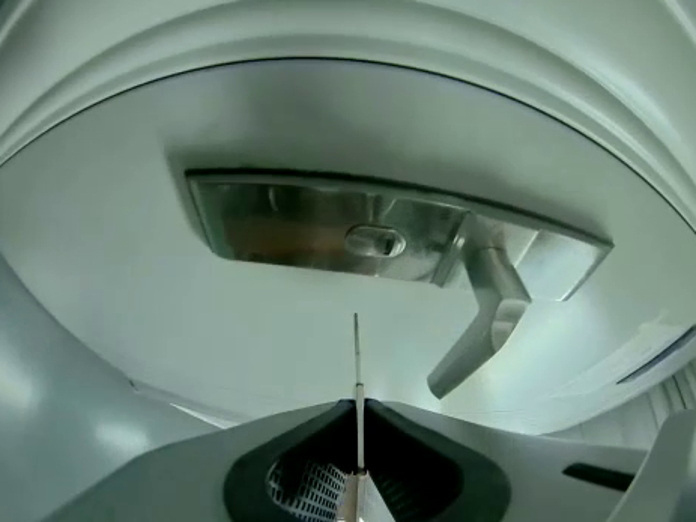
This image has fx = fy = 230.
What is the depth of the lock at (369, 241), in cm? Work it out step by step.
Physical size: about 3.8 cm
Opposite edges: (344, 241), (405, 241)
Size in pixels = 405 - 344 = 61 px
Distance = focal length * physical size / size in pixels = 230 * 3.8 / 61 = 14.3 cm
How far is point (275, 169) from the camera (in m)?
0.12
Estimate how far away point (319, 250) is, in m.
0.15
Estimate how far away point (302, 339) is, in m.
0.27
